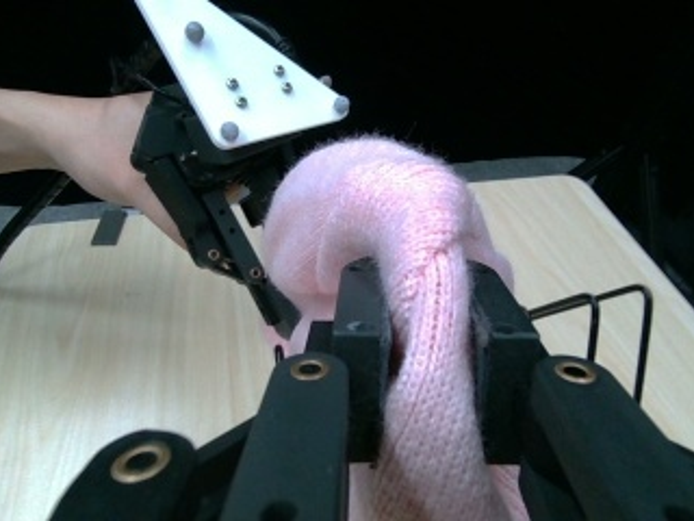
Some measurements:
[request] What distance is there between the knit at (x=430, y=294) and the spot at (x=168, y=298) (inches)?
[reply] 14.2
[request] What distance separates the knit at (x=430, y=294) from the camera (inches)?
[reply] 3.2
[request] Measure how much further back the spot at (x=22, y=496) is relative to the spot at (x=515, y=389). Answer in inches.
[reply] 8.7
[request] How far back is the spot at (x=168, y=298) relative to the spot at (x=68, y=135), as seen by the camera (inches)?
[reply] 5.9
